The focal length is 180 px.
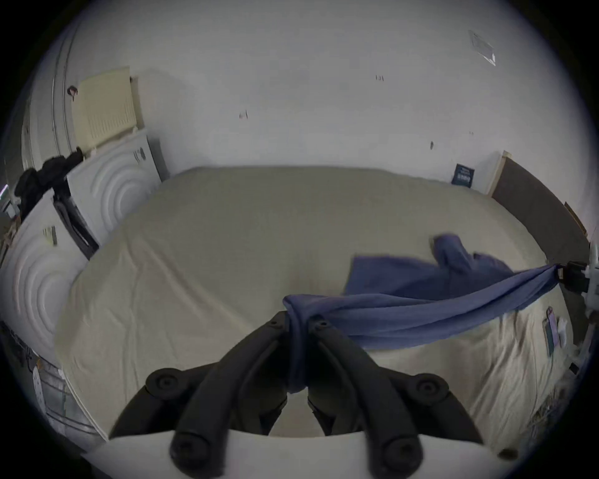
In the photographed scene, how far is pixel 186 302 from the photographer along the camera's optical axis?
27.2 cm

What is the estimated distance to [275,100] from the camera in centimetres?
64.1

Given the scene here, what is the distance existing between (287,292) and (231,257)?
0.486 ft

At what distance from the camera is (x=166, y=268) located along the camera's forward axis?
1.076ft

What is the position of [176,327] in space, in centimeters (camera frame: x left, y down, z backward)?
(21.5, 15.2, -23.6)

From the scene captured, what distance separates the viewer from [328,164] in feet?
2.75

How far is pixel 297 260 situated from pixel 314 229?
4.08 inches

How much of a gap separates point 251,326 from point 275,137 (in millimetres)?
822

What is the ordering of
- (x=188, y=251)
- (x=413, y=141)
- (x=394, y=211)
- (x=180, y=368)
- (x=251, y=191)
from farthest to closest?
(x=413, y=141)
(x=251, y=191)
(x=394, y=211)
(x=188, y=251)
(x=180, y=368)

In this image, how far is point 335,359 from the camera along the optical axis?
0.06 m

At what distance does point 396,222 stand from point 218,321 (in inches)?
19.07

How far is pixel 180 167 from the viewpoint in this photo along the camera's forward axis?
89.9cm

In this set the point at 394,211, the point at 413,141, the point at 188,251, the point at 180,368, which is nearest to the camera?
the point at 180,368

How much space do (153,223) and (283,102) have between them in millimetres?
733

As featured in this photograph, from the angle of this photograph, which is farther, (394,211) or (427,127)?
(427,127)

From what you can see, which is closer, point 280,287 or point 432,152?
point 280,287

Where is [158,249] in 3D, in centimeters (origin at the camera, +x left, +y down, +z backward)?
(37.4, 2.6, -37.1)

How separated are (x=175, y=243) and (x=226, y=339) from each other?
0.992ft

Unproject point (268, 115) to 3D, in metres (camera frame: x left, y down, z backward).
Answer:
(0.150, -0.590, -0.693)

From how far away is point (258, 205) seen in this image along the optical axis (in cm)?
51.2

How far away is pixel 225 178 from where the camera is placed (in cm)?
70.4

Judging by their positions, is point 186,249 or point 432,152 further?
point 432,152

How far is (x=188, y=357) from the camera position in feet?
0.66
